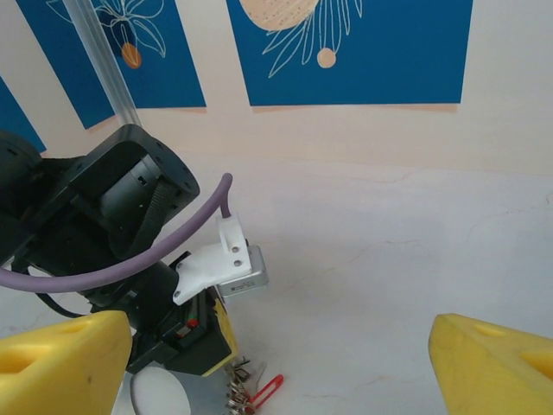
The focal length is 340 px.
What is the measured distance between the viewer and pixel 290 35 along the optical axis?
2.048 ft

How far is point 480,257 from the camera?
452 mm

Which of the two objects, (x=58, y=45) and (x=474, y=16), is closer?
(x=474, y=16)

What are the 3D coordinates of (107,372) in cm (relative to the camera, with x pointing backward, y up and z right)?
(-8.4, -4.1, -4.2)

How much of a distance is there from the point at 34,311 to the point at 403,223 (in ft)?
1.95

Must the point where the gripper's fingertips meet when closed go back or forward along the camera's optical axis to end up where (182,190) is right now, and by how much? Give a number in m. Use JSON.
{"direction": "forward", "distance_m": 0.143}

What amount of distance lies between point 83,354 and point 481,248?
0.51 m

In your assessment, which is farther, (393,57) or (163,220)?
(393,57)

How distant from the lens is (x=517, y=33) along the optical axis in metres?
0.48

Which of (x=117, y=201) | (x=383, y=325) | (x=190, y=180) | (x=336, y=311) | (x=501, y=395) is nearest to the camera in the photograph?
(x=501, y=395)

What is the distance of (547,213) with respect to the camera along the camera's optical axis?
49.3 cm

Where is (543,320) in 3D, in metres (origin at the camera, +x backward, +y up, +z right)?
(-0.366, -0.123, 0.293)

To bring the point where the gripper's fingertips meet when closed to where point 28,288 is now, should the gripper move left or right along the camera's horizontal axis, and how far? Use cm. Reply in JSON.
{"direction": "left", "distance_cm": 13.5}

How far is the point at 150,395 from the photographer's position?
1.243 ft

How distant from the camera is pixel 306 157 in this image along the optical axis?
76.9cm

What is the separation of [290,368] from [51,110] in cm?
77.7

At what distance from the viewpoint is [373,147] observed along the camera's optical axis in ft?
2.23

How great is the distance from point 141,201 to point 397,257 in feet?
1.22

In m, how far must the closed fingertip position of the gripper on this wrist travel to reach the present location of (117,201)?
0.17

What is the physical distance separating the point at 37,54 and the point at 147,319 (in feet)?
2.46

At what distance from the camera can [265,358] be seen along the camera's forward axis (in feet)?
1.29

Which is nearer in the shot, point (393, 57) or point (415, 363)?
point (415, 363)

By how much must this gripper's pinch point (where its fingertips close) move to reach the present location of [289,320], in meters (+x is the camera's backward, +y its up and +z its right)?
(-0.334, -0.109, 0.017)

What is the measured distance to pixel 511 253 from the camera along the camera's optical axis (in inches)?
17.56

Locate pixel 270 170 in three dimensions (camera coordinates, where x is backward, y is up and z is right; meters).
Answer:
(-0.758, 0.082, -0.009)

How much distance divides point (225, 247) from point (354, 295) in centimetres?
22.4

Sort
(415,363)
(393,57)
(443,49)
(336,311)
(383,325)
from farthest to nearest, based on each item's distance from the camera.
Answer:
(393,57), (443,49), (336,311), (383,325), (415,363)
